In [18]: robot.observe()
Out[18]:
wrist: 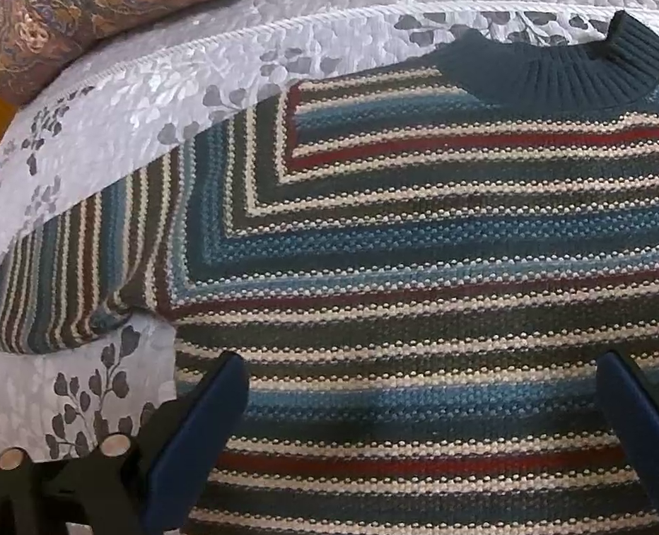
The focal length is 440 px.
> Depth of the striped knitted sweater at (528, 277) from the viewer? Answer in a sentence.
The distance from the camera to the striped knitted sweater at (528, 277) is 8.8 inches.
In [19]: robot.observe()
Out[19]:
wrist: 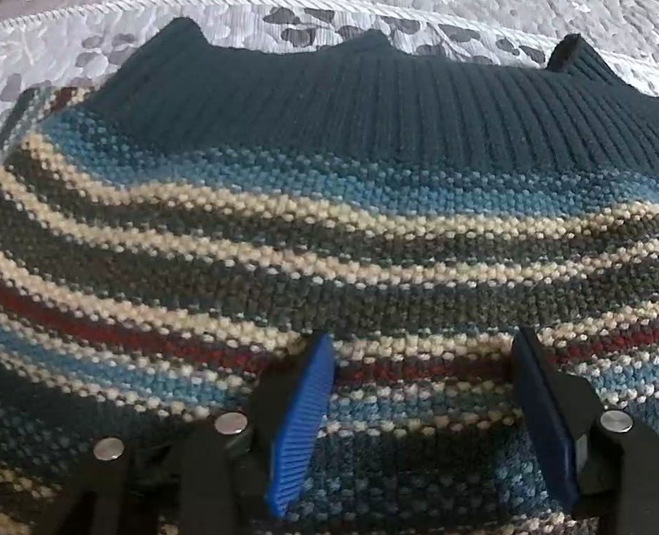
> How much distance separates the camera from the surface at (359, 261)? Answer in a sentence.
Seen from the camera, the surface at (359, 261) lies at a depth of 5.2 inches.
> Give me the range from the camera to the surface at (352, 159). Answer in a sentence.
The estimated depth of the surface at (352, 159) from the camera is 5.9 inches.
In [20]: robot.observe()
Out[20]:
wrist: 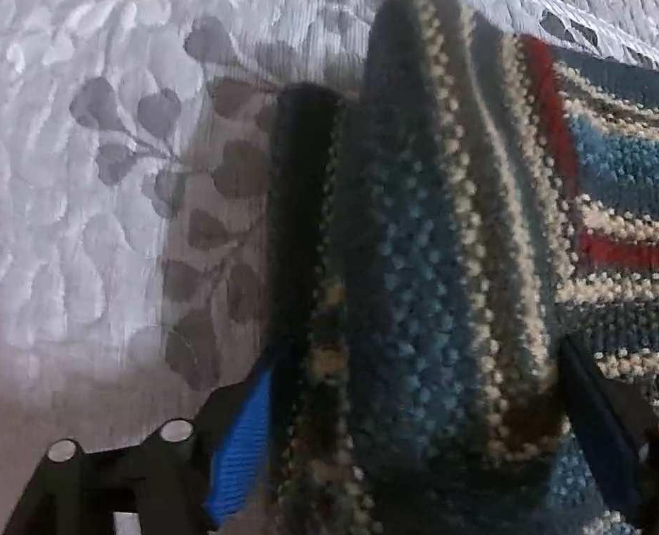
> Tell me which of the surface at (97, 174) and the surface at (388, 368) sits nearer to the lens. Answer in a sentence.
The nearer to the camera, of the surface at (97, 174) and the surface at (388, 368), is the surface at (388, 368).
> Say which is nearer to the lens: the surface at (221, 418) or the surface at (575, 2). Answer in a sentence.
Weighing the surface at (221, 418) against the surface at (575, 2) for camera distance, the nearer is the surface at (221, 418).
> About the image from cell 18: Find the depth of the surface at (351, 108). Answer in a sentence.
From where the picture was taken, the surface at (351, 108) is about 12.0 inches away.
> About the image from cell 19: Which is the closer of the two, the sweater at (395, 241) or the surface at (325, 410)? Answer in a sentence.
Of the two, the sweater at (395, 241) and the surface at (325, 410), the one nearest the camera is the surface at (325, 410).
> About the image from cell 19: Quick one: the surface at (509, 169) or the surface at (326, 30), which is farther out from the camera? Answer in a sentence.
Given the surface at (326, 30) and the surface at (509, 169), the farther one from the lens is the surface at (326, 30).
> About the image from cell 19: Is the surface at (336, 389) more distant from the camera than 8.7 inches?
Nope
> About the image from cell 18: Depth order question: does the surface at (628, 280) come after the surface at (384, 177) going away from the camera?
Nope
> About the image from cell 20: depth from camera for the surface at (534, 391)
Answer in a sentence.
The range from the camera to the surface at (534, 391) is 3.5 inches.
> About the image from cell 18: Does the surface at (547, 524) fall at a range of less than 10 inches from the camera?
Yep
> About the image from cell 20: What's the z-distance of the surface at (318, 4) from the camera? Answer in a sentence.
From where the picture was taken, the surface at (318, 4) is about 7.2 inches away.
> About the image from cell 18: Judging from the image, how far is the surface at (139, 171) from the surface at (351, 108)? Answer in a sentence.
The actual distance between the surface at (139, 171) and the surface at (351, 108) is close to 8.4 inches.
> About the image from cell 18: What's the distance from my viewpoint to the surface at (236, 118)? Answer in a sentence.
From where the picture was taken, the surface at (236, 118) is about 13.6 inches away.
